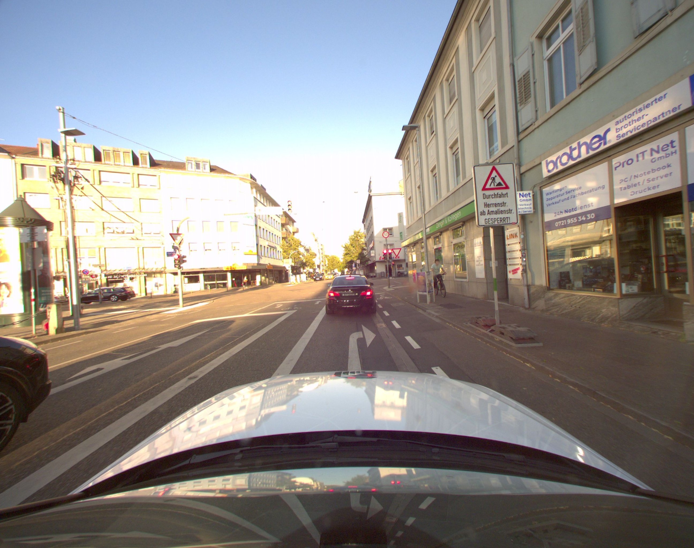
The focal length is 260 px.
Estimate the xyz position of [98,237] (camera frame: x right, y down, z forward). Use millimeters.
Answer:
(-30966, -4220, 31774)

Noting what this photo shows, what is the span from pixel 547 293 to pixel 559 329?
2.05 m

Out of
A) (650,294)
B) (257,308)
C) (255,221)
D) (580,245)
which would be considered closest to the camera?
(650,294)

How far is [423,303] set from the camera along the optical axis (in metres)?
10.2

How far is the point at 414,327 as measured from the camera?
676 centimetres

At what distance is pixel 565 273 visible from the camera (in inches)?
264

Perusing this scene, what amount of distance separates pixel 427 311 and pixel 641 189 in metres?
5.54

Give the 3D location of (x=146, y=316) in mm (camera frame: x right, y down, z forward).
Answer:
(-9982, 2130, 12622)

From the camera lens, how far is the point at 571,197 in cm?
593

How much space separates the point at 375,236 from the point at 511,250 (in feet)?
140

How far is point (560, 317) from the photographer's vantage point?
19.9ft

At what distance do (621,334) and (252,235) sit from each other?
41.0 metres

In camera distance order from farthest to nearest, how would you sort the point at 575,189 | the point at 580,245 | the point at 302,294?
the point at 302,294 > the point at 580,245 > the point at 575,189

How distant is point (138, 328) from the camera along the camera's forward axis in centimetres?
925

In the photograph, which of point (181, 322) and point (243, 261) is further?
point (243, 261)

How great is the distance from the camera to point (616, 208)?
503 cm

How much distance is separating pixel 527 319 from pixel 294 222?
70122 millimetres

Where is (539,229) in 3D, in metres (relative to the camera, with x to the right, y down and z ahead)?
(5.02, -1.12, 6.94)

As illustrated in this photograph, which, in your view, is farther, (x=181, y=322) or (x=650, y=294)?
(x=181, y=322)

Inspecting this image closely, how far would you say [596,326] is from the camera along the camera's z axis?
16.8 feet

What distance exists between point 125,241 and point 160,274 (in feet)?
18.1

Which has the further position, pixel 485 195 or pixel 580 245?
pixel 580 245

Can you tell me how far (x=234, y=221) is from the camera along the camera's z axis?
37.9 meters
